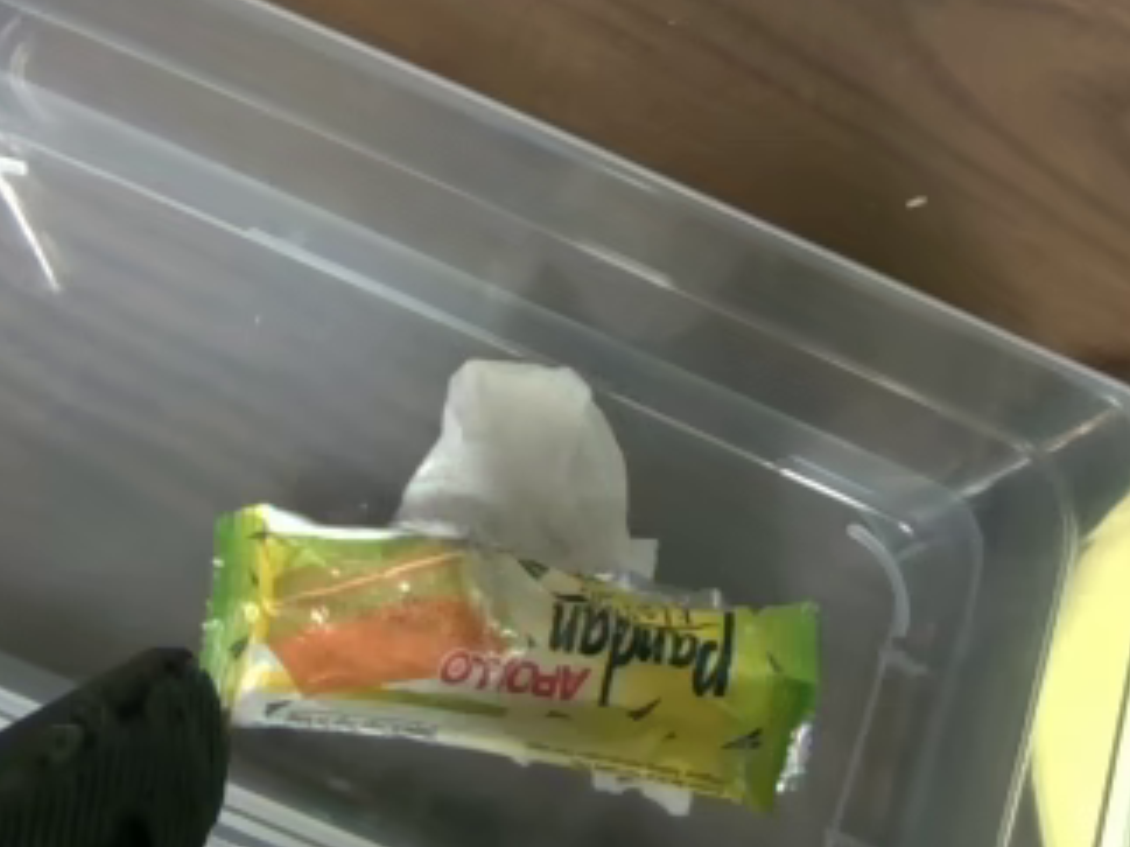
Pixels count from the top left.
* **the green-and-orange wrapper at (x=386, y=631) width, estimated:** 4 centimeters
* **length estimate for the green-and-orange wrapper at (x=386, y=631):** 13 centimeters
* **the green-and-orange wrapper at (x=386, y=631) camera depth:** 24 centimeters
